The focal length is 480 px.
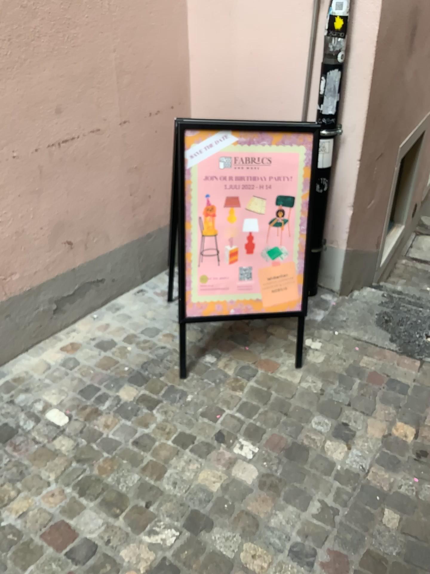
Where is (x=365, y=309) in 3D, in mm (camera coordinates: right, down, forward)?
(934, 177, 2986)

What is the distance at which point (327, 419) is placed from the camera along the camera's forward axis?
2.09 meters

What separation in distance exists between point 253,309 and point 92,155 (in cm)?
109

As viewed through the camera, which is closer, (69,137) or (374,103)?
(69,137)

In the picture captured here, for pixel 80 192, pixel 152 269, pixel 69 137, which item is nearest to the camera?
pixel 69 137

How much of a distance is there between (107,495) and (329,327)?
1.57 meters

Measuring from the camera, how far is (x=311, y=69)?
248 centimetres

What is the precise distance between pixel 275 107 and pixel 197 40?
0.58m

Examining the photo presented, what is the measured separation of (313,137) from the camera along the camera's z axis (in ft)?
7.93

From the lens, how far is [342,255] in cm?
311

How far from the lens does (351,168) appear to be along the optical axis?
2.66 meters

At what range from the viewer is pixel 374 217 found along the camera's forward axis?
10.6ft

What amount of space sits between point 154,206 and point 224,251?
90 cm

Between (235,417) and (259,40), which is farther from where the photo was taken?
(259,40)

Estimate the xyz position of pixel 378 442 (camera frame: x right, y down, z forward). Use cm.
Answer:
(68, 67, 200)

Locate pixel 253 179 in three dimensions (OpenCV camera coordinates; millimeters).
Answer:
(174, -451, 2148)

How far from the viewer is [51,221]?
228 cm

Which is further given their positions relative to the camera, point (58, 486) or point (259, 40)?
point (259, 40)

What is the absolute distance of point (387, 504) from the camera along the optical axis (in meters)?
1.73

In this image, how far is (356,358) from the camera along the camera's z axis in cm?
252

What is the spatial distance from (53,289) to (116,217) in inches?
21.1

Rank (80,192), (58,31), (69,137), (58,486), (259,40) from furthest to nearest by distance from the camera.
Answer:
(259,40) → (80,192) → (69,137) → (58,31) → (58,486)

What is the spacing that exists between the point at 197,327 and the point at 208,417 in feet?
1.93
